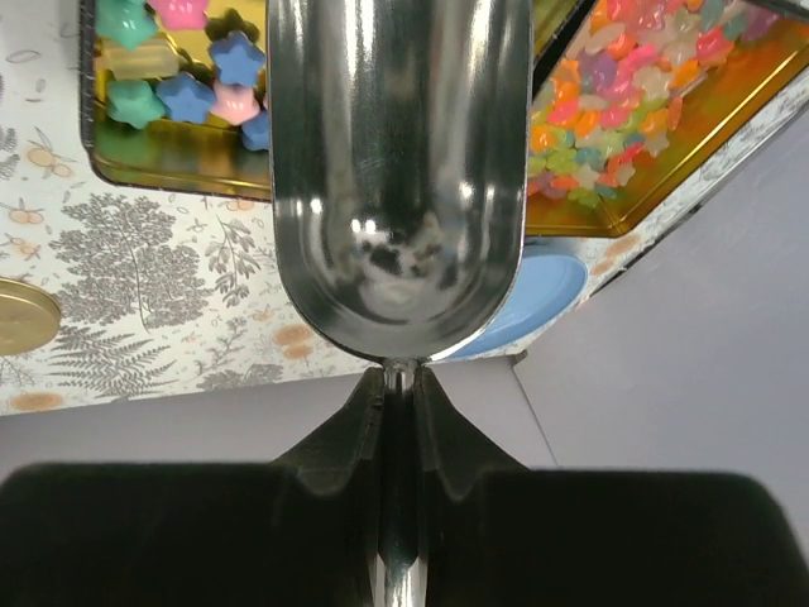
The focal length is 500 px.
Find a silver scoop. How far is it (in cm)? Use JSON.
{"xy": [400, 98], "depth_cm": 12.1}
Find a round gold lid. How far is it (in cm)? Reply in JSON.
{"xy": [29, 310], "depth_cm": 32.4}
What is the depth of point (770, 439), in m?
0.471
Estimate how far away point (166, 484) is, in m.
0.034
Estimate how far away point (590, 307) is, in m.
0.659
